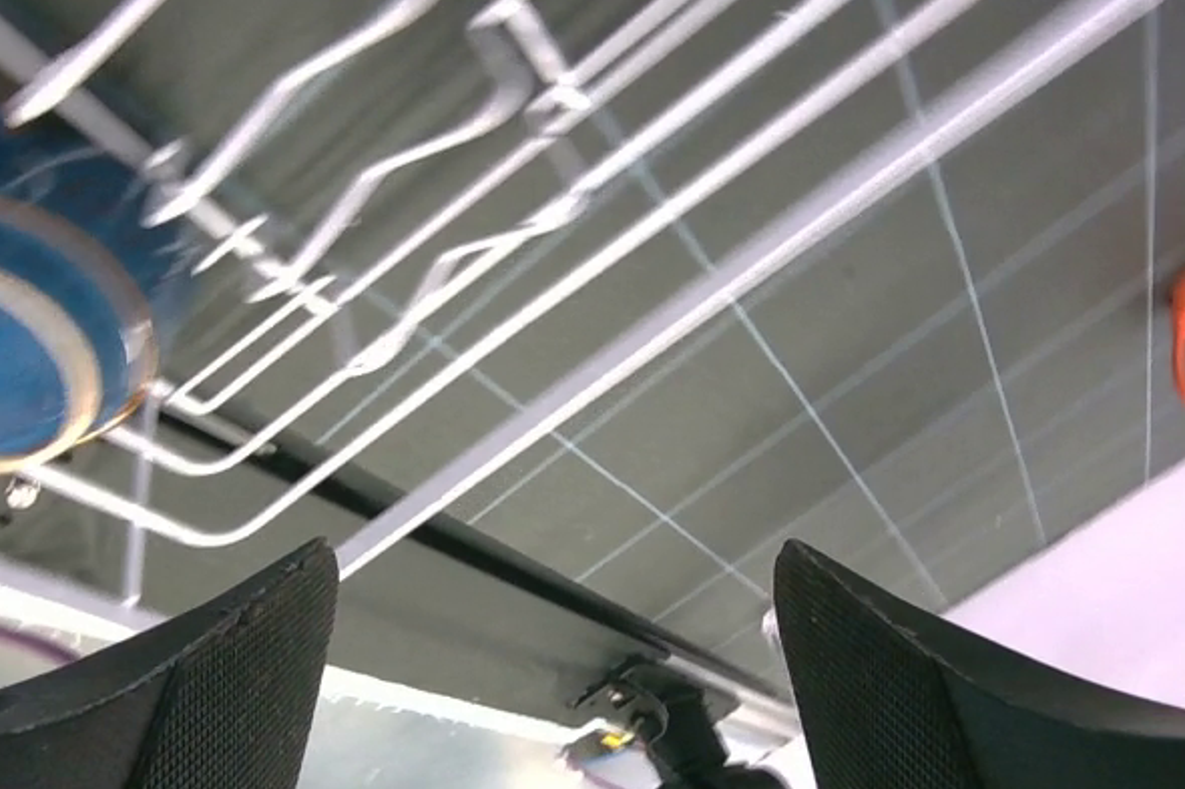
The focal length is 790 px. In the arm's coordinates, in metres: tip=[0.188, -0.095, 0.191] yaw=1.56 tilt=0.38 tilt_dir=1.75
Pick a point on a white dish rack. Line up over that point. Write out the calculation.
White dish rack: pixel (537, 85)
Spot straight below the gripper: (359, 153)
Error right in the image ≈ 0.064 m
Error up in the image ≈ 0.014 m
Image right, in the arm's axes = (cos(yaw), sin(yaw)) = (cos(1.56), sin(1.56)) = (0.011, 1.000)
Image up, in the arm's axes = (-sin(yaw), cos(yaw)) = (-1.000, 0.011)
Move = error right * image right + error up * image up = 0.064 * (0.011, 1.000) + 0.014 * (-1.000, 0.011) = (-0.013, 0.064) m
New position = tip + move = (0.188, -0.095) + (-0.013, 0.064) = (0.175, -0.031) m
Distance to move = sqrt((-0.013)^2 + 0.064^2) = 0.065 m
Lined up before moving (within 0.02 m)? 0.065 >= 0.02, so no
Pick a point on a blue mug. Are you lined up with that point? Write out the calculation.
Blue mug: pixel (59, 300)
Spot straight below the gripper: (359, 153)
Error right in the image ≈ -0.079 m
Error up in the image ≈ 0.022 m (measured parallel to the ground, though from here the point appears below the landing spot)
Image right, in the arm's axes = (cos(yaw), sin(yaw)) = (cos(1.56), sin(1.56)) = (0.011, 1.000)
Image up, in the arm's axes = (-sin(yaw), cos(yaw)) = (-1.000, 0.011)
Move = error right * image right + error up * image up = -0.079 * (0.011, 1.000) + 0.022 * (-1.000, 0.011) = (-0.023, -0.079) m
New position = tip + move = (0.188, -0.095) + (-0.023, -0.079) = (0.165, -0.174) m
Distance to move = sqrt((-0.023)^2 + (-0.079)^2) = 0.082 m
Lined up (within 0.02 m)? 0.082 >= 0.02, so no
